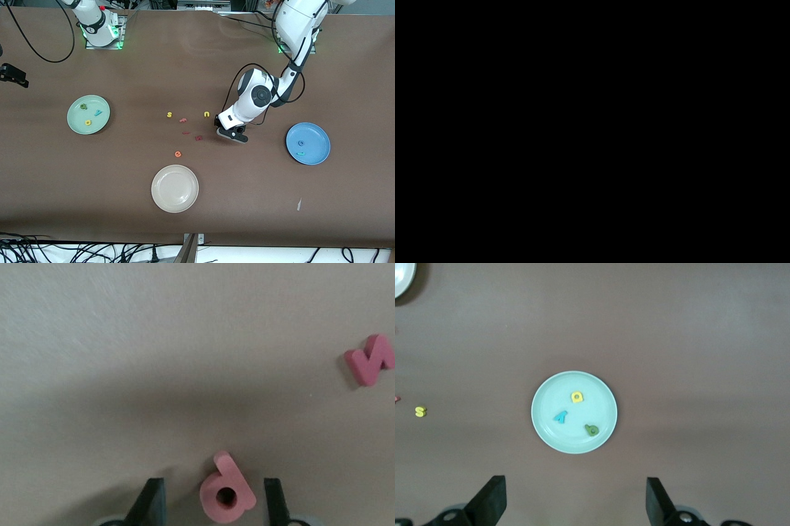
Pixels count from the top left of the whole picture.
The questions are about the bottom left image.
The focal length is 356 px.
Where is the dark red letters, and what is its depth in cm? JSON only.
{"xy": [370, 359], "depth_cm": 19.5}
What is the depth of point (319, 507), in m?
0.200
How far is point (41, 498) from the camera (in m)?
0.162
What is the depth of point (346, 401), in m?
0.202
